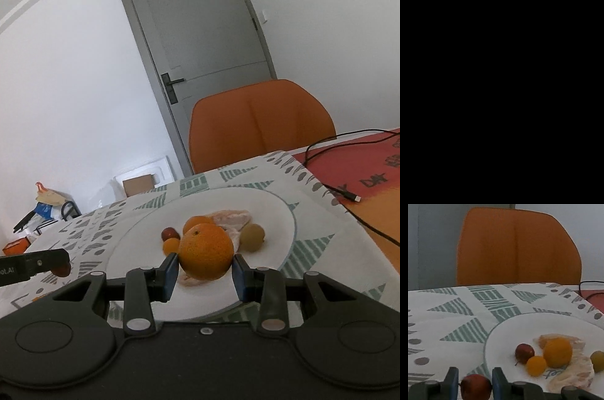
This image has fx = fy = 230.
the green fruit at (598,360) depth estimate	290 mm.
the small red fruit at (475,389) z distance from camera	125 mm.
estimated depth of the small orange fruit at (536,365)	270 mm.
